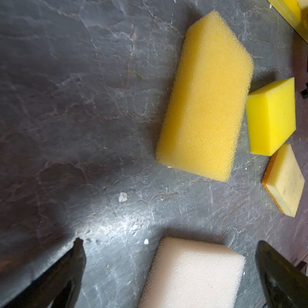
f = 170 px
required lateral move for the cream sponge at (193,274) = right
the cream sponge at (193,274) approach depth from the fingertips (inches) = 1
